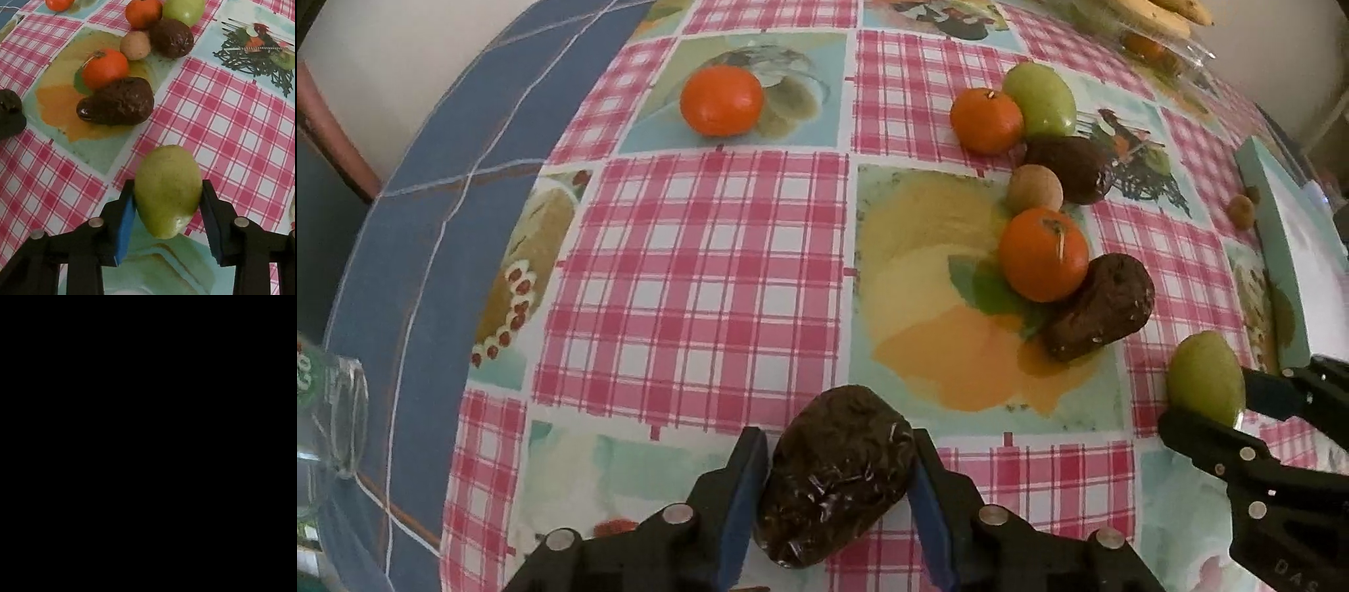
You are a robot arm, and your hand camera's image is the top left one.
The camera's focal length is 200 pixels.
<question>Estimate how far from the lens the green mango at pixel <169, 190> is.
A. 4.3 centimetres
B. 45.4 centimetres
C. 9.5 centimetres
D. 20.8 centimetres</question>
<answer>C.</answer>
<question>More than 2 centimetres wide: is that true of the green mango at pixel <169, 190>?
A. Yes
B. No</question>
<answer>A.</answer>
